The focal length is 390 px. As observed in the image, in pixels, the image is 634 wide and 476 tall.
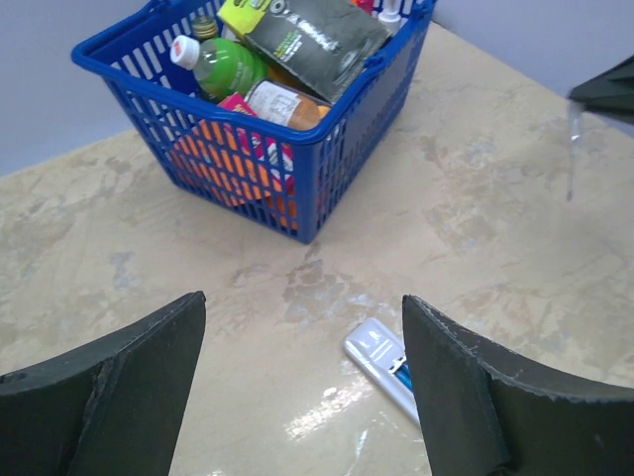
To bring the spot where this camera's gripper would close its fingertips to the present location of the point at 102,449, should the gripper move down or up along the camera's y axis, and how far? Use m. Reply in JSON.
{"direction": "down", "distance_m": 0.019}

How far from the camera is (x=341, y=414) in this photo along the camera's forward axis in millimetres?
375

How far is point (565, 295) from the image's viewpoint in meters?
0.44

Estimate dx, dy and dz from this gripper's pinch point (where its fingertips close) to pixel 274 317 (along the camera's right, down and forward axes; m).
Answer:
(-0.046, 0.062, 0.287)

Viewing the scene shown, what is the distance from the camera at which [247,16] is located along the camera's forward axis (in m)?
0.44

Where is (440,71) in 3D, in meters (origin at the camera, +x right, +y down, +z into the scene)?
(0.218, -0.315, 0.714)

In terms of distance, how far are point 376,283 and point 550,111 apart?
17.85 inches

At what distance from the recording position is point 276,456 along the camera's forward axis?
355 millimetres

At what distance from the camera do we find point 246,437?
0.36m

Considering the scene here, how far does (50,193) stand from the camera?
0.56 metres

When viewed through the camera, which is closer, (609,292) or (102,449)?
(102,449)

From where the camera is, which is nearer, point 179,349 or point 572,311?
point 179,349

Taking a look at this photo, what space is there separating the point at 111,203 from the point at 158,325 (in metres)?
0.51

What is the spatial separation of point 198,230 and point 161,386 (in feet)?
1.39

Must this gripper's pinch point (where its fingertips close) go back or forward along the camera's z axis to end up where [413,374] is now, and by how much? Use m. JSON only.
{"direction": "back", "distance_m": 0.018}

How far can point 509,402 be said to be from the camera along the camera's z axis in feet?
0.21

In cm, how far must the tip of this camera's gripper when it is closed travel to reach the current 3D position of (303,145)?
19.3

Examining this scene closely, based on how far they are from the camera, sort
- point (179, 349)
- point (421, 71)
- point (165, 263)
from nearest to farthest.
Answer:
1. point (179, 349)
2. point (165, 263)
3. point (421, 71)

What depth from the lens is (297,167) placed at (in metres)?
0.35

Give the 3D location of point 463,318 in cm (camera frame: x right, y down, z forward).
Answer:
(15.6, 8.7, 43.0)

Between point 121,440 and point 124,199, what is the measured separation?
527 mm

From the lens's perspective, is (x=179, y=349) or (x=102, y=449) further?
(x=179, y=349)

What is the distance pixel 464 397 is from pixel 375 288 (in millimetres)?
371

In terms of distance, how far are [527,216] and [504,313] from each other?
156mm

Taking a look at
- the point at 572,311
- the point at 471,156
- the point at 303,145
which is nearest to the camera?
the point at 303,145

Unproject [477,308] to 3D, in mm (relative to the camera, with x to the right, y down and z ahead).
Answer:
(175, 77, 436)

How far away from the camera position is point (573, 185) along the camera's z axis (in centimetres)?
54.2
